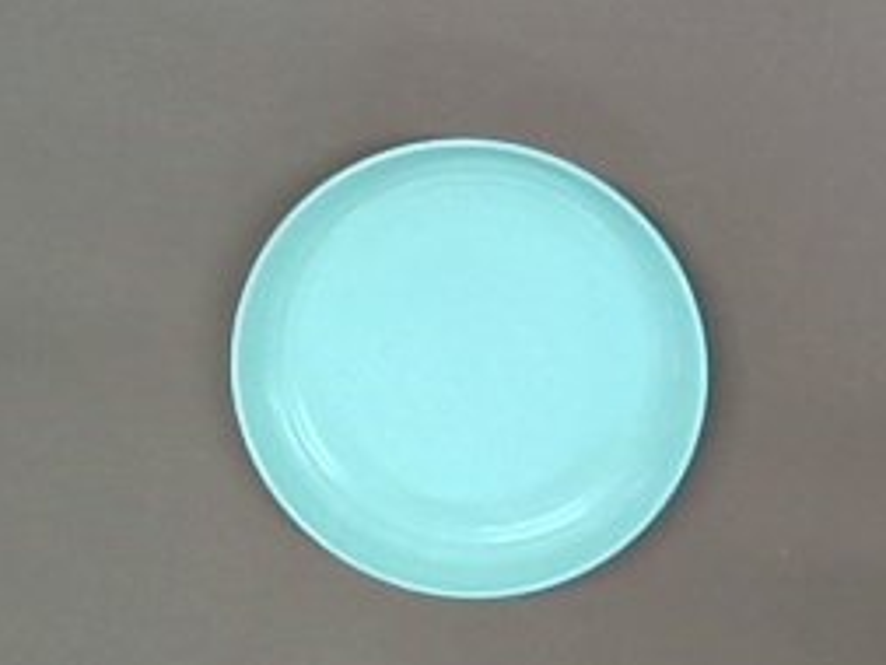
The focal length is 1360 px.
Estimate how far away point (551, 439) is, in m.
0.590
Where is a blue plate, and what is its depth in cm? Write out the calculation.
Pixel: (464, 358)
Edge pixels: (232, 369), (705, 369)
Size in pixels = 705 - 232 = 473 px
Physical size ≈ 19.8 cm
Distance from the camera = focal length × physical size / size in pixels = 1360 × 19.8 / 473 = 56.9 cm
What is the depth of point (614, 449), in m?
0.586
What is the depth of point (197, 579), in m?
0.612
